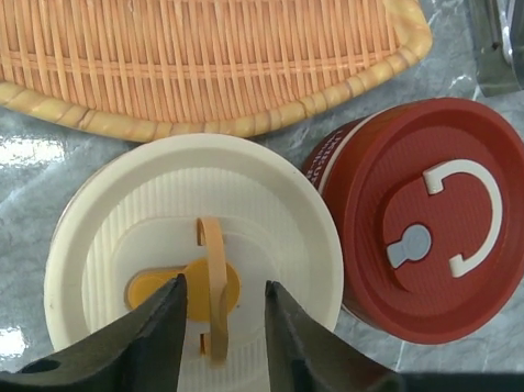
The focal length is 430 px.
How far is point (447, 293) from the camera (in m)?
0.209
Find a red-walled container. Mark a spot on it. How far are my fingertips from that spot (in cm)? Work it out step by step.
Where the fingertips would meet: pixel (225, 289), depth ≈ 14.9 cm
Red-walled container: pixel (425, 182), depth ≈ 19.3 cm
Ahead = object depth − fingertip depth = 19.3 − 14.9 = 4.4 cm
Right of the fingertips ≈ 8.9 cm
Down from the fingertips ≈ -4.2 cm
Distance = √(ahead² + right² + down²) = √(4.4² + 8.9² + (-4.2)²) = 10.8 cm
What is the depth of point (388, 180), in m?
0.191
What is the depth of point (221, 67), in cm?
20.9
